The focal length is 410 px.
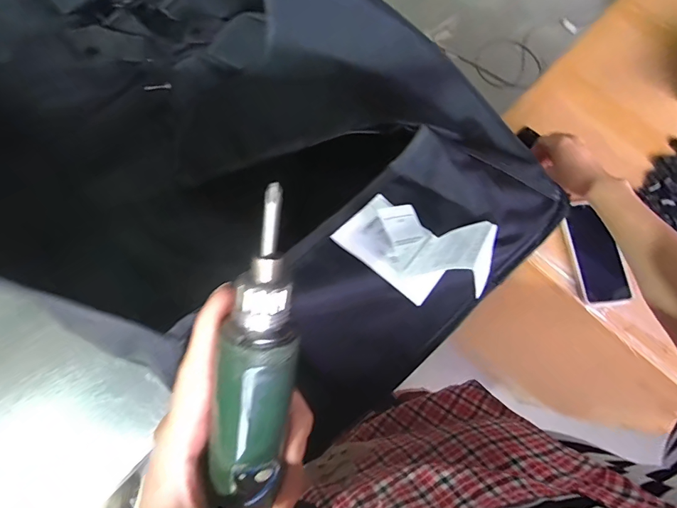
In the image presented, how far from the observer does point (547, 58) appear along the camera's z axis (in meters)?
1.769

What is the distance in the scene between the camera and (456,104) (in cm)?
39.9

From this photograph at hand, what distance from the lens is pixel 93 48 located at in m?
0.444

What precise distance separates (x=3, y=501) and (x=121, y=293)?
0.634 meters

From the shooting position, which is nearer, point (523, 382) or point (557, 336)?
point (557, 336)

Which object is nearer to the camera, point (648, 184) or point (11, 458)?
point (648, 184)

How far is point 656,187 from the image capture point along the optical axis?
66.1 cm

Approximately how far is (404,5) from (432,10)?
128mm

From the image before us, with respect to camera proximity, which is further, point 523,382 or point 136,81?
point 523,382

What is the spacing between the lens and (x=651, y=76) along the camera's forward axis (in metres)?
0.722

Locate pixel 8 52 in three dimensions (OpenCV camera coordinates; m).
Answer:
(-0.350, -0.215, 0.460)

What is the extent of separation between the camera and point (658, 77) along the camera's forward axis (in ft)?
2.363

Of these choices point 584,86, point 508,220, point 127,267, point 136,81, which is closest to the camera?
point 508,220

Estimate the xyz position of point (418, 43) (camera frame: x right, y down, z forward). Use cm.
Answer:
(7.8, -20.4, 39.9)

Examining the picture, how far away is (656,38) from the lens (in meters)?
0.732

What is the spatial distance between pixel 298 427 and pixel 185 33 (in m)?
0.429

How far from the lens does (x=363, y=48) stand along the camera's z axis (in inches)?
16.13

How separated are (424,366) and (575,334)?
0.753m

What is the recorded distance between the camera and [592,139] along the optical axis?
0.694 m

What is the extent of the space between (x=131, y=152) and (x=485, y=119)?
33.9cm

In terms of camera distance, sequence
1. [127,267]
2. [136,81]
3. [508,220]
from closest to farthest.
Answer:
[508,220] < [127,267] < [136,81]

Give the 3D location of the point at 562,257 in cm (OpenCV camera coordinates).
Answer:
(35.1, 0.5, 62.7)

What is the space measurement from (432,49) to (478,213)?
0.607 feet
